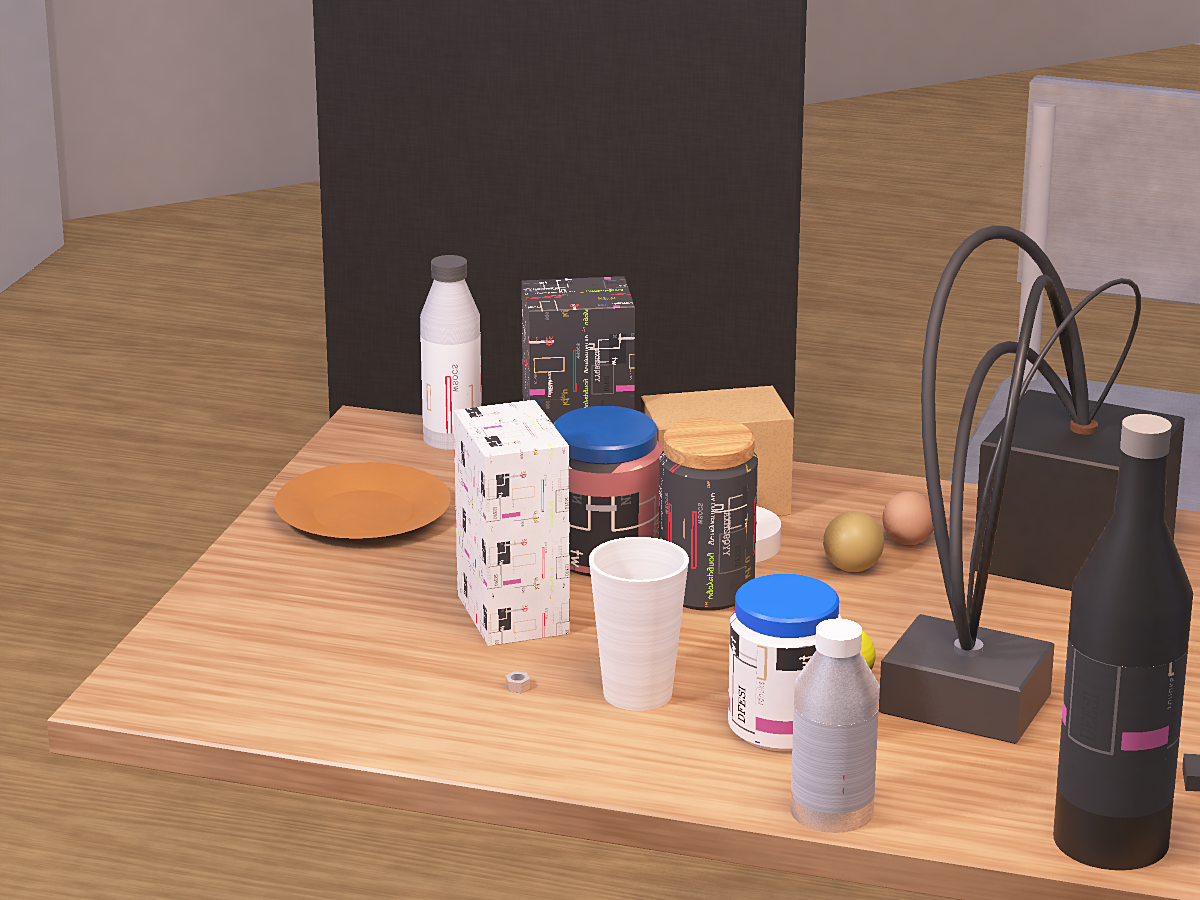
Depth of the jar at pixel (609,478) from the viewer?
7.4 ft
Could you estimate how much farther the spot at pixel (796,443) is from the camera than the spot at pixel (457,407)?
7.0 ft
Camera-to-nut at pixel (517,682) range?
7.0 ft
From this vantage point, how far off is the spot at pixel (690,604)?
7.3 ft
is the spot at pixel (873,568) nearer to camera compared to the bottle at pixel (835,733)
No
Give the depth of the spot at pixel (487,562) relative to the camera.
7.1 ft
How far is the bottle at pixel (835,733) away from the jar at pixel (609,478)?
1.3 ft
